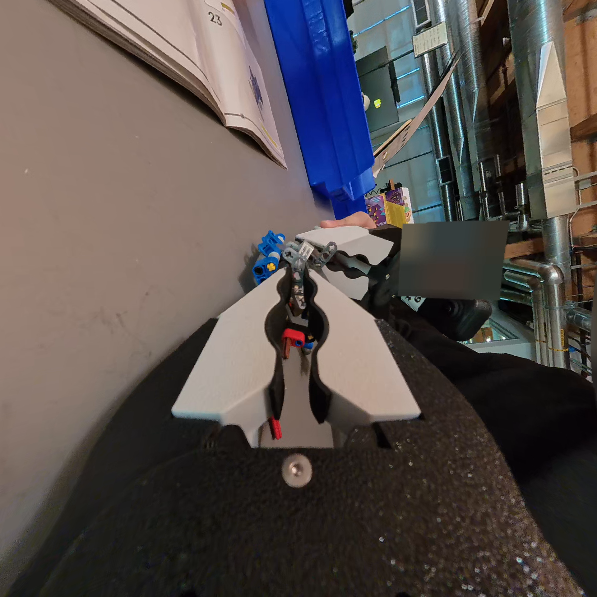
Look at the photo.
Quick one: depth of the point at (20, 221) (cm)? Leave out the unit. 6.5
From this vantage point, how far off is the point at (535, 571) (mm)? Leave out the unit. 41
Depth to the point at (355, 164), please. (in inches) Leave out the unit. 14.6
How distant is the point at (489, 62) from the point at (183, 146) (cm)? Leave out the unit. 657.6
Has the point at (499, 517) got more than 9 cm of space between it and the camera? no
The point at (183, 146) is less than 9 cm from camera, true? no
